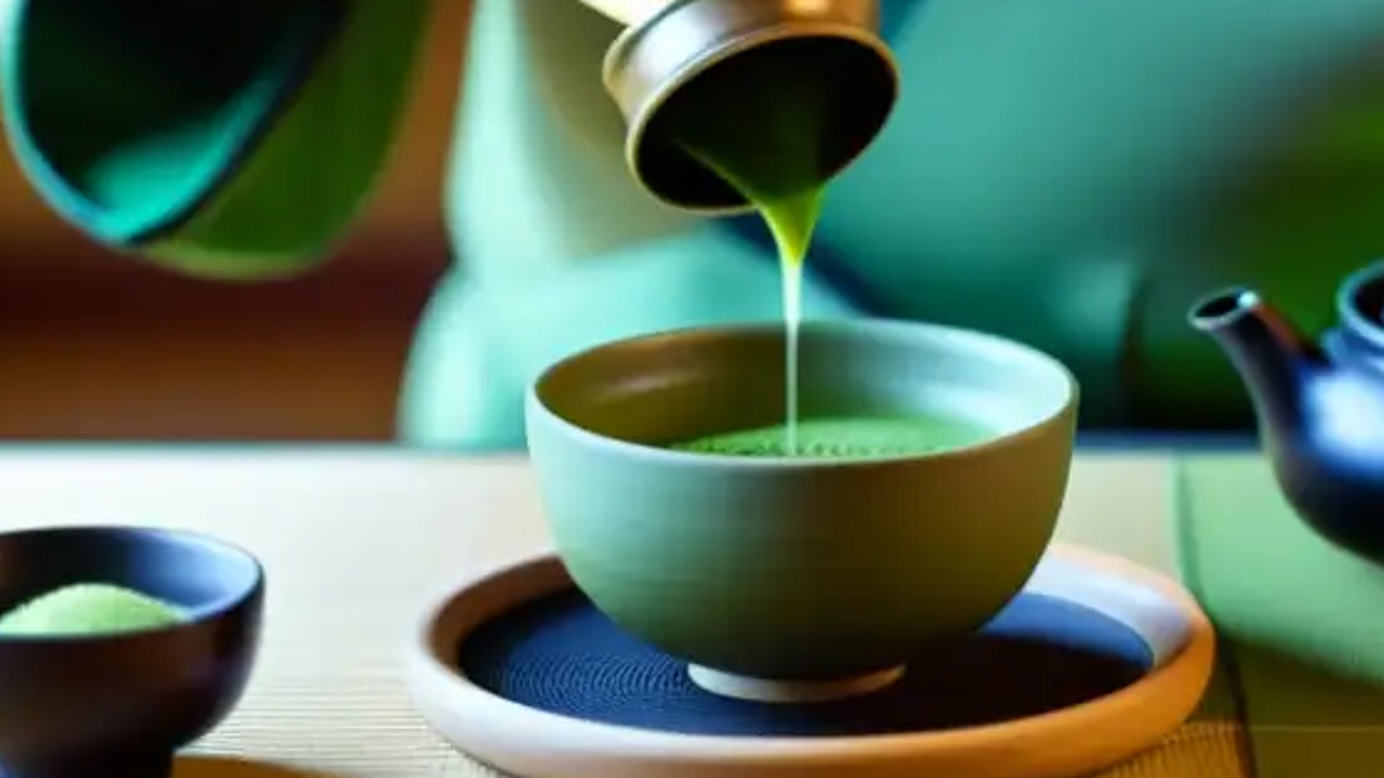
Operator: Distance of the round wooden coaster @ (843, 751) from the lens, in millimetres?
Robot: That's 1065 mm.
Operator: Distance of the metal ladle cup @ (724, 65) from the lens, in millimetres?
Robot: That's 1133 mm.
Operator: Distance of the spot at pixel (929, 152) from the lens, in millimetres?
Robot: That's 1483 mm.
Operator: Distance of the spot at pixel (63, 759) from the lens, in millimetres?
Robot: That's 1061 mm.
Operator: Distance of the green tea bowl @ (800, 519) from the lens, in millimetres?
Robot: That's 1072 mm.
